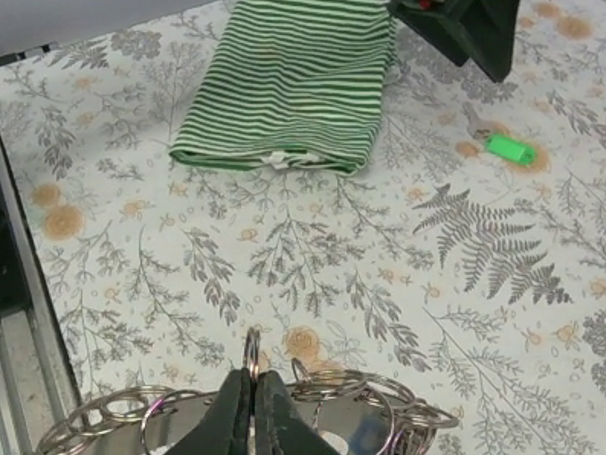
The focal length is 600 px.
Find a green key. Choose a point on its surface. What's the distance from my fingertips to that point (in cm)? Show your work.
Where the fingertips would meet: pixel (256, 381), depth ≈ 14.9 cm
Green key: pixel (513, 150), depth ≈ 57.9 cm
Forward = object depth - fingertip depth = 57.9 - 14.9 = 43.0 cm
Right of the fingertips ≈ 24.9 cm
Down from the fingertips ≈ -17.0 cm
Distance = √(forward² + right² + down²) = √(43.0² + 24.9² + (-17.0)²) = 52.5 cm
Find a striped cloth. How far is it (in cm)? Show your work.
Location: (289, 96)
Edges: (206, 72), (381, 93)
Size in the image = √((381 - 206)² + (93 - 72)²) = 176 px
Actual size ≈ 18.5 cm
Depth = focal length × actual size / size in the image = 600 × 18.5 / 176 = 63.1 cm
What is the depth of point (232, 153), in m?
0.560
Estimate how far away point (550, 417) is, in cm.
45.2
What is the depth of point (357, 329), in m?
0.494
